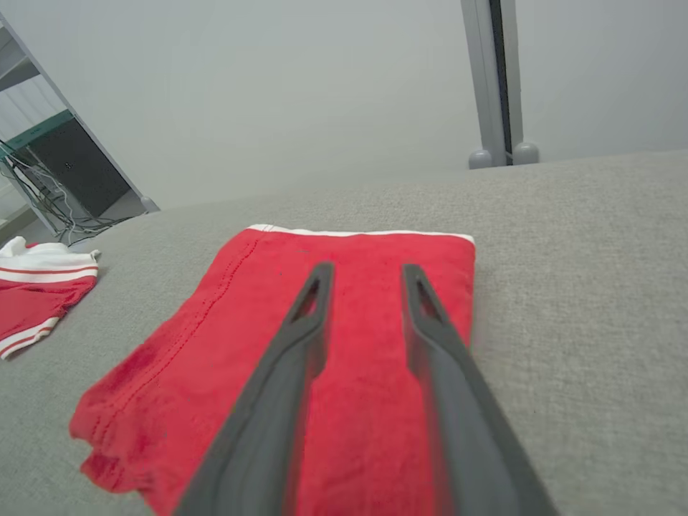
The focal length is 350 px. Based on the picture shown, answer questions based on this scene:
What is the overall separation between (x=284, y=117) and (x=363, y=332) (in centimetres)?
60.6

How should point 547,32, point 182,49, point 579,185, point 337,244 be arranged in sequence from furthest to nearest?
point 182,49, point 547,32, point 579,185, point 337,244

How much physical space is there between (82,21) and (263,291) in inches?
33.45

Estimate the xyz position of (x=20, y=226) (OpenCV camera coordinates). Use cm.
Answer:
(-215.2, -21.2, 239.4)

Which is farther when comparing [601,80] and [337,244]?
[601,80]

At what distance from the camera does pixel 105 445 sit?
0.150 metres

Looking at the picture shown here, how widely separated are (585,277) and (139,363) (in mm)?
228

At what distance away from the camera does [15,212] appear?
244.5 cm

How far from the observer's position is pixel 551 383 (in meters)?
0.141

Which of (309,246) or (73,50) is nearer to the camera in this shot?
(309,246)

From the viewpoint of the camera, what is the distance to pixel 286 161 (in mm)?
740

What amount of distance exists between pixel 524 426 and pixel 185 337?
0.158m

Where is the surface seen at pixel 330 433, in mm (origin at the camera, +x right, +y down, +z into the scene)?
(-5, 61, 122)

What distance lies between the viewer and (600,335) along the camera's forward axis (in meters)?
0.147

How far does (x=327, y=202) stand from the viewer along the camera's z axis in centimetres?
35.4

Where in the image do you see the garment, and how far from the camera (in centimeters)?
(230,345), 16.5 centimeters

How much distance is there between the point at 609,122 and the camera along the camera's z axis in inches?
17.93

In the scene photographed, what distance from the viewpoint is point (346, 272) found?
7.13 inches
